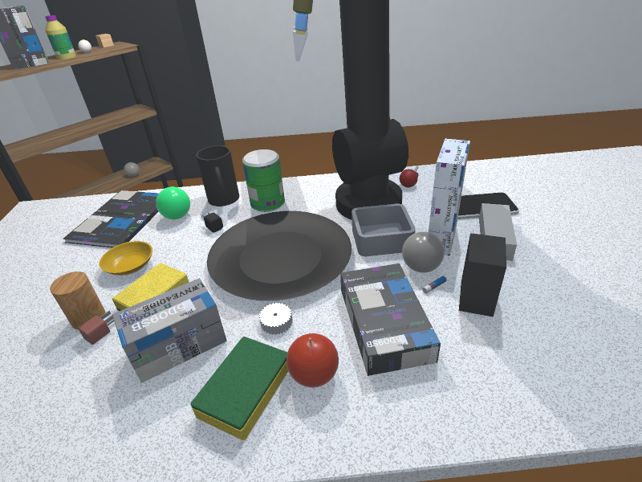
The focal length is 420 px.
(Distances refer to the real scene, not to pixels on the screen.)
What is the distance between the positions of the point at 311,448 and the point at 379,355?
13.2cm

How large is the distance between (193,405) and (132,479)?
94 millimetres

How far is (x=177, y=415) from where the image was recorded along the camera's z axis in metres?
0.506

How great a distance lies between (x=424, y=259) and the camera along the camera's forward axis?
646mm

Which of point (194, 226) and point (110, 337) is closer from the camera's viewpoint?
point (110, 337)

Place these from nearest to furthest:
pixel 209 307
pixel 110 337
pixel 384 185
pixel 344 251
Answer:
pixel 209 307
pixel 110 337
pixel 344 251
pixel 384 185

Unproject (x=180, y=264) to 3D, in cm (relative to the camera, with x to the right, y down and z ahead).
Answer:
(-25.2, 4.2, 74.3)

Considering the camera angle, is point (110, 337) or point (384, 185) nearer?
point (110, 337)

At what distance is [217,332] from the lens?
1.886 feet

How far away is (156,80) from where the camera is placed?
234.6cm

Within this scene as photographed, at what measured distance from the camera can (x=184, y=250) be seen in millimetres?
777

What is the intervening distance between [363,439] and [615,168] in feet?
2.796

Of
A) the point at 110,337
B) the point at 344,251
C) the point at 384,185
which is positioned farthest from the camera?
the point at 384,185

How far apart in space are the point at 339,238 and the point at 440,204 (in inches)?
7.37

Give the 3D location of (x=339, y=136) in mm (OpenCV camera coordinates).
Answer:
(33, -191, 765)

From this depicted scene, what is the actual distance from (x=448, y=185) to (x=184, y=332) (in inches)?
17.30

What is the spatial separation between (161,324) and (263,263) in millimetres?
233

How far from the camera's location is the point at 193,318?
1.774 feet

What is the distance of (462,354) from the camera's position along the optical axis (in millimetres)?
552

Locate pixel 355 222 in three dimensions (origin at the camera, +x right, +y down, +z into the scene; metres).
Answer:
(0.061, -0.032, 0.741)

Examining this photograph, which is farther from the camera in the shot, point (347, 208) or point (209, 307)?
point (347, 208)

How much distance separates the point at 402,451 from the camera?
0.455 m

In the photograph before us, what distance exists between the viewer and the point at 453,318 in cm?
60.3
